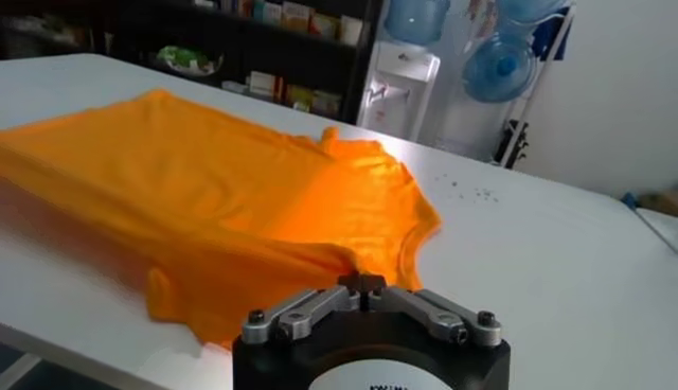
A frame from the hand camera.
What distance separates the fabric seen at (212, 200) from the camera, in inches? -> About 15.8 inches.
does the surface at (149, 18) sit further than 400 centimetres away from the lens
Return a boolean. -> False
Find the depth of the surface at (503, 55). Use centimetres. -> About 139.3 centimetres.
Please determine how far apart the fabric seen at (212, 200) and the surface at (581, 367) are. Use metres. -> About 0.398 metres.
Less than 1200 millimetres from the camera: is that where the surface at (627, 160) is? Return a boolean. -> False
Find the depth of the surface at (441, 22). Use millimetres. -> About 1514 millimetres.
